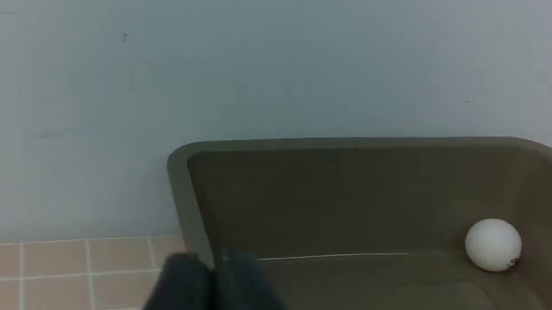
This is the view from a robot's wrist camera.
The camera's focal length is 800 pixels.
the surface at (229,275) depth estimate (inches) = 4.2
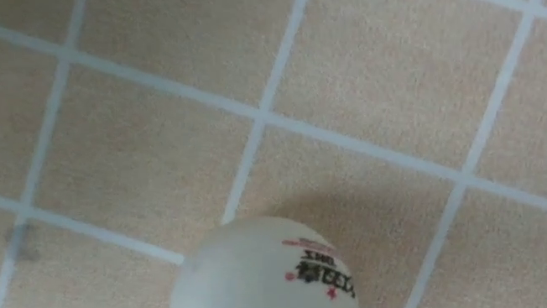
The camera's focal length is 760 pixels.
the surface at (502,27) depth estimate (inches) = 6.9
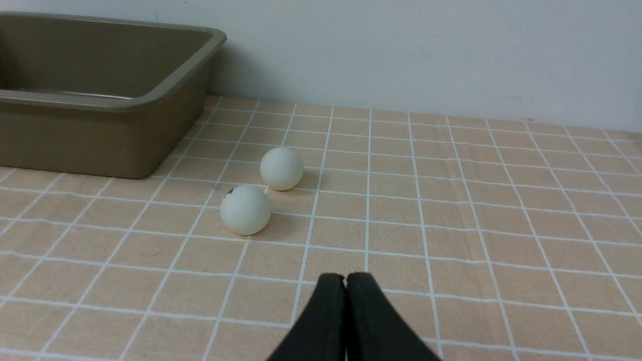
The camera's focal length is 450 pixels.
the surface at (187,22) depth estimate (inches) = 21.9
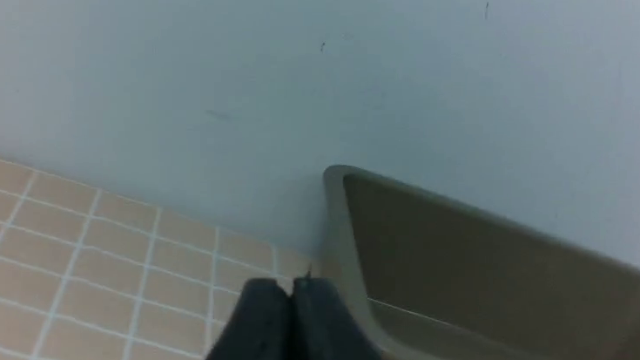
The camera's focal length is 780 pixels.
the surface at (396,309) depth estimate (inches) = 24.1
